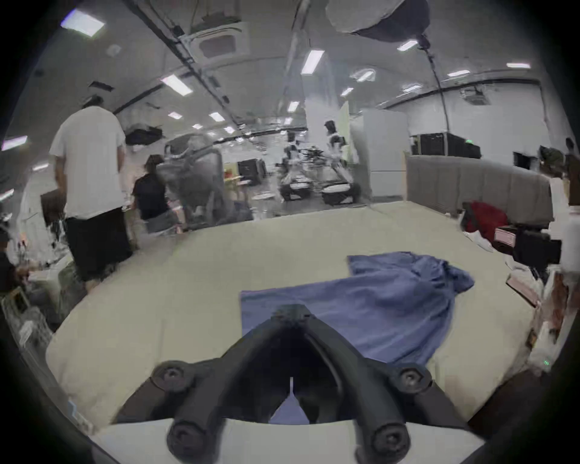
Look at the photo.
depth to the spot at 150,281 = 53.3 centimeters
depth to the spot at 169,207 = 133.7 centimeters
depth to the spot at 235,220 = 128.9 centimeters
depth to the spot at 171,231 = 137.4 centimeters
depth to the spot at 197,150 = 92.2 centimeters
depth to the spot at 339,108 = 478.8 centimeters
